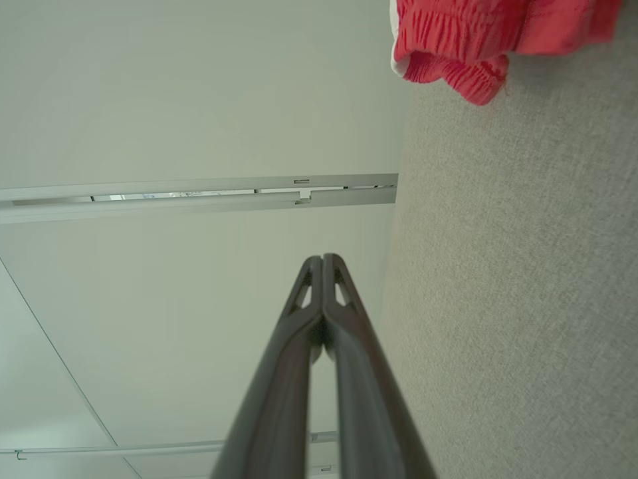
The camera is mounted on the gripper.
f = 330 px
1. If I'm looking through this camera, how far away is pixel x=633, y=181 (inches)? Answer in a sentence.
In camera coordinates, pixel x=633, y=181 has a depth of 5 in.
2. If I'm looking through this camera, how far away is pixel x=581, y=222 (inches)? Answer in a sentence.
In camera coordinates, pixel x=581, y=222 has a depth of 6 in.
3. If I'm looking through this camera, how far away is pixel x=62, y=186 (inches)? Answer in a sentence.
In camera coordinates, pixel x=62, y=186 has a depth of 27 in.
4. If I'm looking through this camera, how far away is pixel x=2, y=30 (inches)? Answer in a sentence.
In camera coordinates, pixel x=2, y=30 has a depth of 21 in.
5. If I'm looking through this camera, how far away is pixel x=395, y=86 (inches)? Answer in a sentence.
In camera coordinates, pixel x=395, y=86 has a depth of 26 in.
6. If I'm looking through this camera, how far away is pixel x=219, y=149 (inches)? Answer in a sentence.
In camera coordinates, pixel x=219, y=149 has a depth of 27 in.
